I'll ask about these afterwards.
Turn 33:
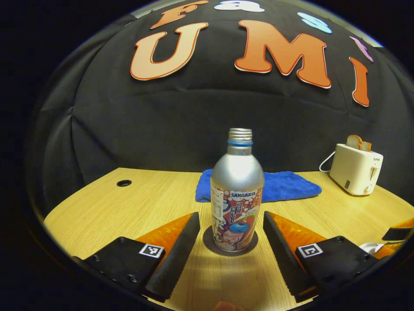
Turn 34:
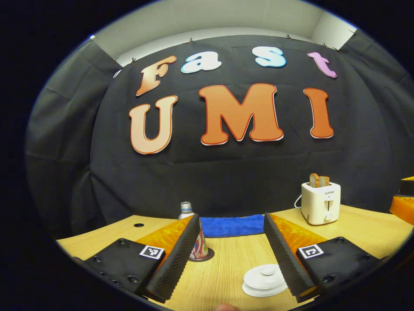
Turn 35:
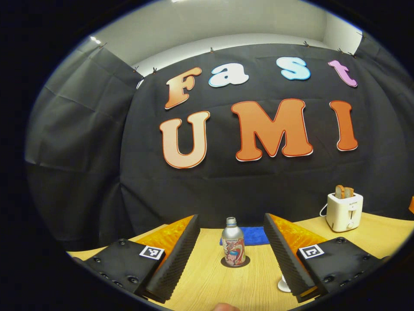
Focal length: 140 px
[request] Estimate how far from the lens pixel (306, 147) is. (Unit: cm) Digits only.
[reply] 50.6
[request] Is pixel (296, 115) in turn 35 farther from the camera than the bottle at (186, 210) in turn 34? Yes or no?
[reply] yes
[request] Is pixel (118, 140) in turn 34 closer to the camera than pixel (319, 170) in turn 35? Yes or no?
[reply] no
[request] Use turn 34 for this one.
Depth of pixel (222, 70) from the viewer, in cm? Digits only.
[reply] 62.8
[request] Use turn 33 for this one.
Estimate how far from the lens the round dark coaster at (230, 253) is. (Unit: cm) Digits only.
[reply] 16.1
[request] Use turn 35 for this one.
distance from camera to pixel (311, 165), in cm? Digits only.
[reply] 50.1
